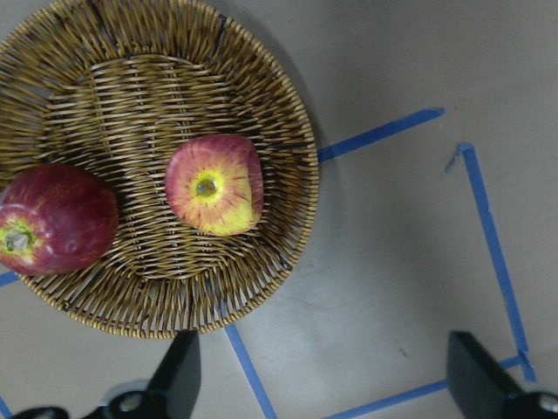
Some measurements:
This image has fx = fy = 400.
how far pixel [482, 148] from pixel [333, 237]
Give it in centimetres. 13.8
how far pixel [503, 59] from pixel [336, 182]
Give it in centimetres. 15.5
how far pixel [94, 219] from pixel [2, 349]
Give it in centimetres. 19.1
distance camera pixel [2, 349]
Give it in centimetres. 36.4
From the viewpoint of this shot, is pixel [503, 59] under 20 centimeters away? No.
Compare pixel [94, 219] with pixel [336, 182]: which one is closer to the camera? pixel [94, 219]
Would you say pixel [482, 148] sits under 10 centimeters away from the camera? No.
